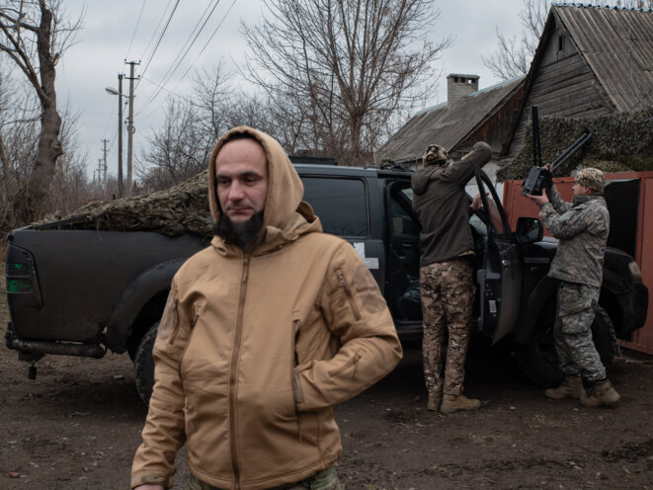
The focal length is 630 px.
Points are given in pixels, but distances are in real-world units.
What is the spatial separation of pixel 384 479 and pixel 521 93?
23.4 metres

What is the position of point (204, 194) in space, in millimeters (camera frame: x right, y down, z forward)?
(-977, -406, 5012)

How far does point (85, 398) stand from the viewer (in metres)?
5.54

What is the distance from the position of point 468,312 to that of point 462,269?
36cm

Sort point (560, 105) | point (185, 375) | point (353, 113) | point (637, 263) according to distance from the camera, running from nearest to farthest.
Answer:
point (185, 375) → point (637, 263) → point (353, 113) → point (560, 105)

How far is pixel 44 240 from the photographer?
4.56 metres

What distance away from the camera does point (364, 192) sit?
17.5 feet

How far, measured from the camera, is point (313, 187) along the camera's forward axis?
527cm

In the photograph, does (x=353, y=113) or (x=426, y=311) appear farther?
(x=353, y=113)

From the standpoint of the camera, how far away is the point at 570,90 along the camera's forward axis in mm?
17969

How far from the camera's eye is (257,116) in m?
25.0

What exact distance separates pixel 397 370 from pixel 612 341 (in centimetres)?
208

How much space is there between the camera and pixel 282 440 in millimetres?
1682

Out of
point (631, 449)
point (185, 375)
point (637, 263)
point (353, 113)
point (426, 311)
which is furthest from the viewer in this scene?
point (353, 113)

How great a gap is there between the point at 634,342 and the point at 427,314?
3.27m

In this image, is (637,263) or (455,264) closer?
(455,264)

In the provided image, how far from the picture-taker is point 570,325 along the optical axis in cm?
514

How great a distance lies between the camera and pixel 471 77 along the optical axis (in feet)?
101

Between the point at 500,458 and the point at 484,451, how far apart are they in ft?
0.46

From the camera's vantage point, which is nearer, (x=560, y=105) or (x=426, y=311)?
(x=426, y=311)

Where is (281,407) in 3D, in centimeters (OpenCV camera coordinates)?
(-12, 43, 165)

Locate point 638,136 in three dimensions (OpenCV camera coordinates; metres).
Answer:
(4.84, -1.68, 9.74)

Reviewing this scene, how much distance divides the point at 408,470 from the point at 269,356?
2637mm
